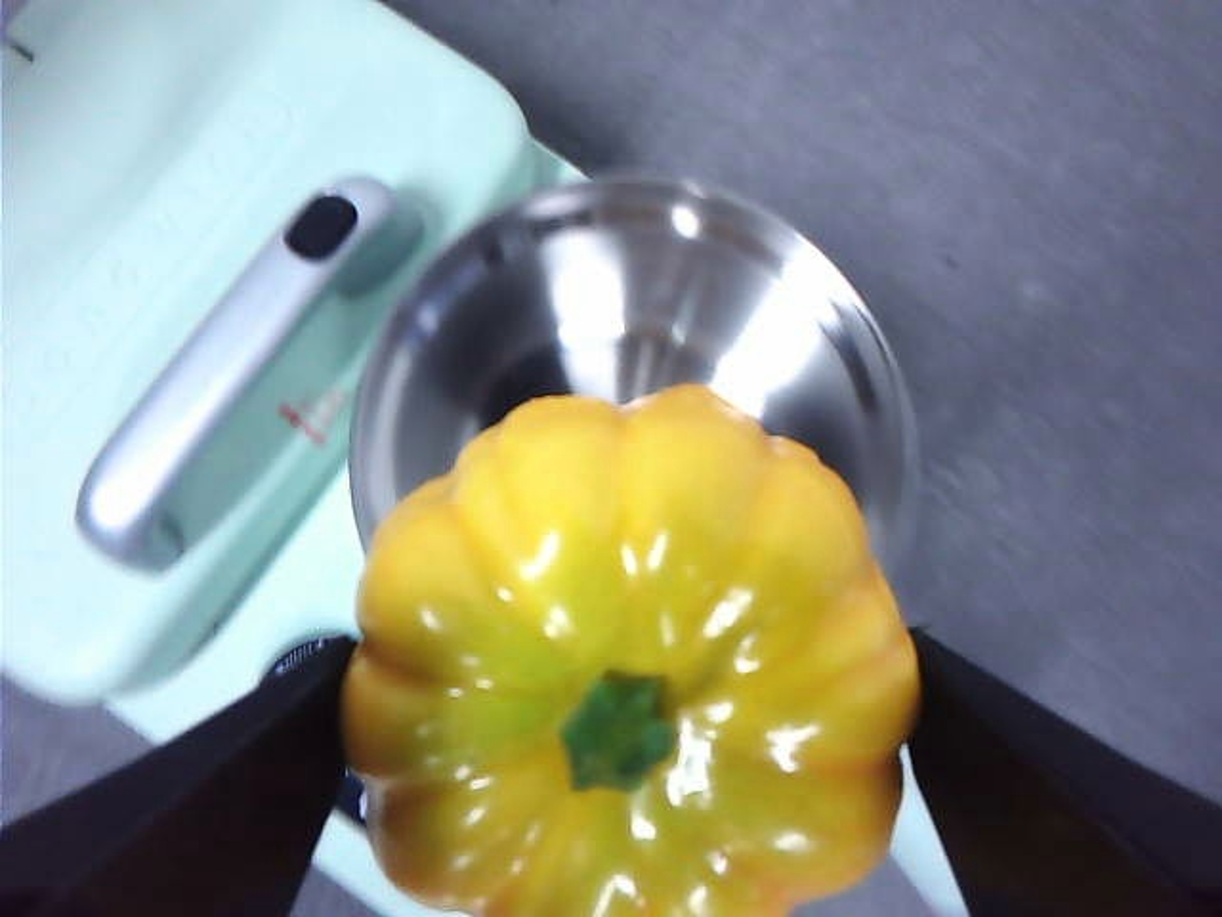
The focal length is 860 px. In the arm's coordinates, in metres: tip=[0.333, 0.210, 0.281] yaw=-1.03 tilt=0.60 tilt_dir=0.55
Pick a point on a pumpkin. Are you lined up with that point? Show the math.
Pumpkin: pixel (631, 738)
Going straight down, the gripper lands at: (632, 662)
Error right in the image ≈ 0.000 m
Error up in the image ≈ -0.008 m
Image right, in the arm's axes = (cos(yaw), sin(yaw)) = (cos(-1.03), sin(-1.03)) = (0.515, -0.857)
Image up, in the arm's axes = (-sin(yaw), cos(yaw)) = (0.857, 0.515)
Move = error right × image right + error up × image up = 0.000 × (0.515, -0.857) + (-0.008) × (0.857, 0.515) = (-0.007, -0.004) m
New position = tip + move = (0.333, 0.210) + (-0.007, -0.004) = (0.326, 0.206) m
Distance to move = √((-0.007)² + (-0.004)²) = 0.008 m
Lined up (within 0.02 m)? 0.008 < 0.02, so yes
